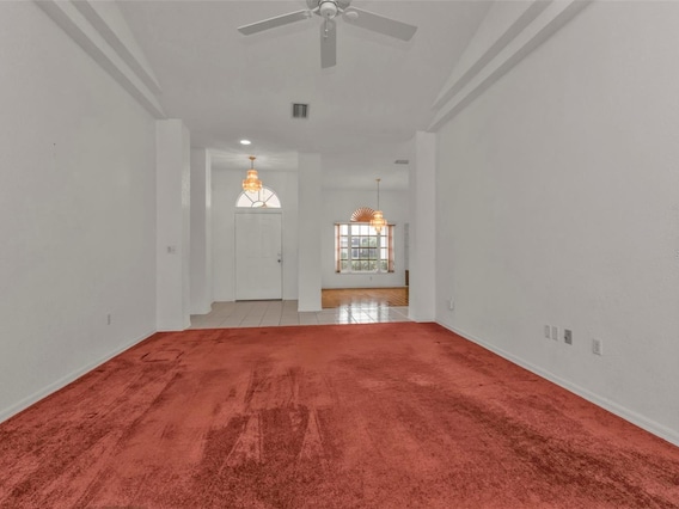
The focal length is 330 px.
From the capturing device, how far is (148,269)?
172 inches

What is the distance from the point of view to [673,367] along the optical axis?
6.31ft

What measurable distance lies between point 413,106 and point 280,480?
4.63m

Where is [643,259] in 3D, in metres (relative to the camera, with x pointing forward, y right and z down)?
(2.09, 1.90, 0.03)

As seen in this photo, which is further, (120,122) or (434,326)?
(434,326)

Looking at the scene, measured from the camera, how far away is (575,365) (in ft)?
8.39

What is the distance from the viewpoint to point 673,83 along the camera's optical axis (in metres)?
1.92

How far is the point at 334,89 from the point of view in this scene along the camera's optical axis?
170 inches

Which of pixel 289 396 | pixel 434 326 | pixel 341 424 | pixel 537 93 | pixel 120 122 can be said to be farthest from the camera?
pixel 434 326

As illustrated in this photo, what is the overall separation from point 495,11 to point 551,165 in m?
1.73

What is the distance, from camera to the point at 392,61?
3.98 metres

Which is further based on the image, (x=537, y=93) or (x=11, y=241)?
(x=537, y=93)

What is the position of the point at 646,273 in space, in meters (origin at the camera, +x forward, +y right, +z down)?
(2.07, 1.90, 0.11)

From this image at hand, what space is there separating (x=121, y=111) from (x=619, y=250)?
4822mm

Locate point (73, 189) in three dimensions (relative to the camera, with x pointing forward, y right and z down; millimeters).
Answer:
(2847, -2337, -572)

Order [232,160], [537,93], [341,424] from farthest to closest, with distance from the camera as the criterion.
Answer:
[232,160] > [537,93] > [341,424]

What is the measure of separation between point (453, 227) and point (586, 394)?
2.54 meters

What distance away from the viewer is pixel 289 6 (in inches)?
128

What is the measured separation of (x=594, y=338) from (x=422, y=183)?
333cm

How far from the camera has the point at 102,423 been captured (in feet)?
6.79

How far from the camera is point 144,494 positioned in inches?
56.9

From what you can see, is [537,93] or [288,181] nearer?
[537,93]

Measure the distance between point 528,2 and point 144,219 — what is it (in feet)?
15.3
